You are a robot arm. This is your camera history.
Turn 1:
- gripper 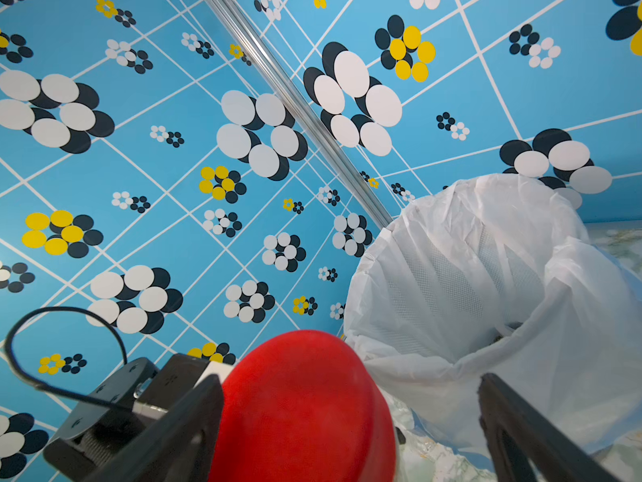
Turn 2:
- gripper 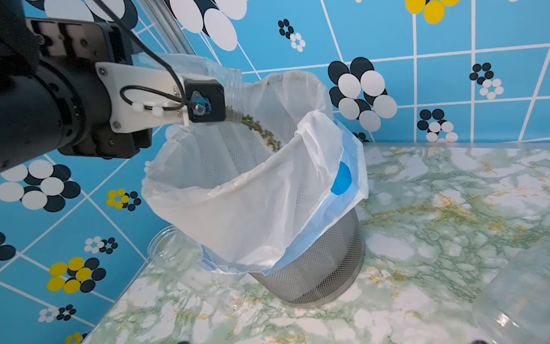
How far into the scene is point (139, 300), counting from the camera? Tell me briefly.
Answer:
628 mm from the camera.
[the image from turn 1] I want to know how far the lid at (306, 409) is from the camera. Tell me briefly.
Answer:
Roughly 92 mm from the viewpoint.
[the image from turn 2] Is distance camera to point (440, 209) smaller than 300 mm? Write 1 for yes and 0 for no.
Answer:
0
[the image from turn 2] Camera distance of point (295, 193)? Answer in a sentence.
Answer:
It's about 285 mm away.
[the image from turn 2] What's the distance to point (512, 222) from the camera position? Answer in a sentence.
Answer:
That's 375 mm.
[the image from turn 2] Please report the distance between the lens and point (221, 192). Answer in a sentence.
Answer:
Point (221, 192) sits about 268 mm away.
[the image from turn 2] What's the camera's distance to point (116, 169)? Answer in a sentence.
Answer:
Point (116, 169) sits about 738 mm away.
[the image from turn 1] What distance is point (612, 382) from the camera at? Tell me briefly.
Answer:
155 mm from the camera.
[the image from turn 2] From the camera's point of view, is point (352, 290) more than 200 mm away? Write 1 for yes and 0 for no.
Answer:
1
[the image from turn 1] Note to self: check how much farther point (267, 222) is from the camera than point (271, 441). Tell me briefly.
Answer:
Close to 595 mm.
